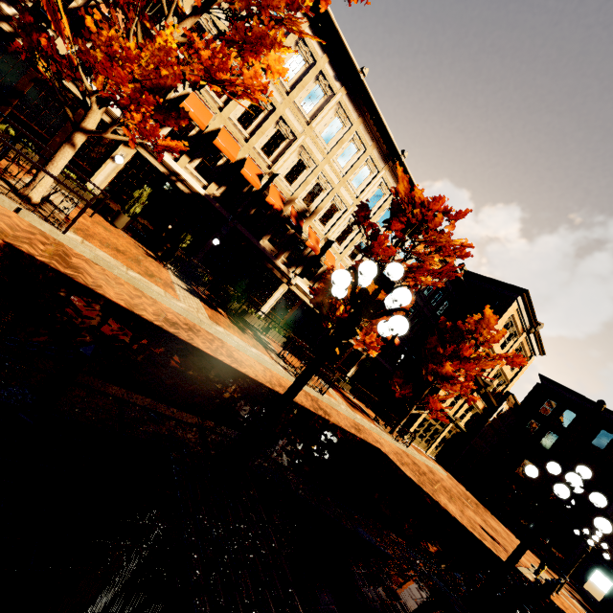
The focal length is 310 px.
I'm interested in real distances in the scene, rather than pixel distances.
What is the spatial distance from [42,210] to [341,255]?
14.9 m

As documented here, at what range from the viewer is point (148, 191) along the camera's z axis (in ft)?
42.2

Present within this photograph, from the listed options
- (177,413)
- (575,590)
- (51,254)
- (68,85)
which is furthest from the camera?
(575,590)

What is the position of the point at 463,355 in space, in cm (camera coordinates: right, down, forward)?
(946, 298, 1852)

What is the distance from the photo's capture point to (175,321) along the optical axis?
28.2ft

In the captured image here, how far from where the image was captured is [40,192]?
7633mm

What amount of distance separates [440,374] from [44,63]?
69.7 ft

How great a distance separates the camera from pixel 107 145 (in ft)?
40.5

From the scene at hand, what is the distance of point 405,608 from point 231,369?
19.7ft

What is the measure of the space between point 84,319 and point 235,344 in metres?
5.87

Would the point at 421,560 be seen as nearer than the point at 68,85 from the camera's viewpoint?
Yes

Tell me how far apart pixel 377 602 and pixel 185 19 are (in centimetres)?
1240

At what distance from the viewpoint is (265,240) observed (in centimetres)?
1703

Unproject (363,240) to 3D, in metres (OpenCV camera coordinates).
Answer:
(3.77, -4.34, 20.30)

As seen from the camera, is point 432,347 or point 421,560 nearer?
point 421,560

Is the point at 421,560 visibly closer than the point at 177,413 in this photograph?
No

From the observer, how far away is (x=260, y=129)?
14641mm

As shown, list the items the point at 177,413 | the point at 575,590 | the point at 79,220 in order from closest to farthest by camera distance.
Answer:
the point at 177,413
the point at 79,220
the point at 575,590

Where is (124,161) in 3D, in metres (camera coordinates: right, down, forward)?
(-7.56, -6.01, 12.70)

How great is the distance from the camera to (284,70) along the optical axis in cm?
956

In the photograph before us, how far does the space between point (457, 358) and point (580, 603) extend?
16.9m

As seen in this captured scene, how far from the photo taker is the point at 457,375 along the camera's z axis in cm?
1880

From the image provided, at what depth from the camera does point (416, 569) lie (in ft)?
19.4
